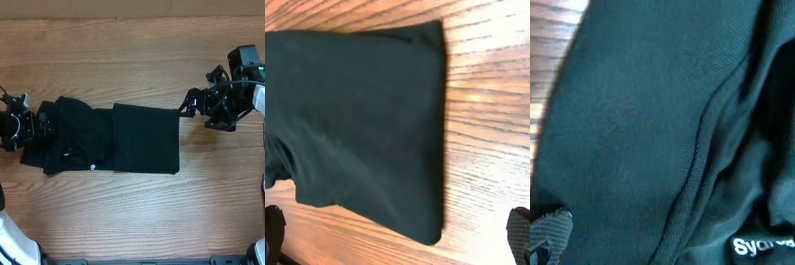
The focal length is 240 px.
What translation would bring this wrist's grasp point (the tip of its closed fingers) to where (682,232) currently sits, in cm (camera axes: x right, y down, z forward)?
(0.2, 1.4, 2.0)

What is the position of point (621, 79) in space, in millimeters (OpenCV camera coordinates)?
(-14, -19, 86)

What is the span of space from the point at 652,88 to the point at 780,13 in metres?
0.056

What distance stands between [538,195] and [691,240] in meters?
0.073

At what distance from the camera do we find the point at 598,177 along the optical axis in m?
0.097

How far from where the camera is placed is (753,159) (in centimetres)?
11.0

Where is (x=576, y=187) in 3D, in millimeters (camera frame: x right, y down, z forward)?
(-33, 22, 96)

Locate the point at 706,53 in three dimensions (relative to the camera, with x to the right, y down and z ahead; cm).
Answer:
(1.7, -3.0, 8.9)

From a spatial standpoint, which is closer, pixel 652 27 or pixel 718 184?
pixel 652 27

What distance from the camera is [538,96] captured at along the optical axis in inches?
3.17

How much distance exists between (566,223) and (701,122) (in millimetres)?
68

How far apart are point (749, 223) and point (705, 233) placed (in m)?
0.029

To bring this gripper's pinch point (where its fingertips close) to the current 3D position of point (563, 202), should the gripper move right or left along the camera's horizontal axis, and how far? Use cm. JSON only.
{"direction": "left", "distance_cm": 4.6}

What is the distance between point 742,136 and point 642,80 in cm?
5.2

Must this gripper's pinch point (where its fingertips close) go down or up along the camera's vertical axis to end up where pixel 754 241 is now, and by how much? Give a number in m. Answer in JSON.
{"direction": "down", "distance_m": 0.028}

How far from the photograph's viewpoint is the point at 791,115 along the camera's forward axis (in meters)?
0.098

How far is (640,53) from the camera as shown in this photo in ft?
0.276

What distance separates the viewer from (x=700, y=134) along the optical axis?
0.102 m

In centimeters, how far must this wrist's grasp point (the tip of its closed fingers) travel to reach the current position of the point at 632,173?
2.6

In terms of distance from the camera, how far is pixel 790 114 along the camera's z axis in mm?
98

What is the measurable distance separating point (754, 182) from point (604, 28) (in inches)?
3.66

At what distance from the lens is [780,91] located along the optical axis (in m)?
0.101

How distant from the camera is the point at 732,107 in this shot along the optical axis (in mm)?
101
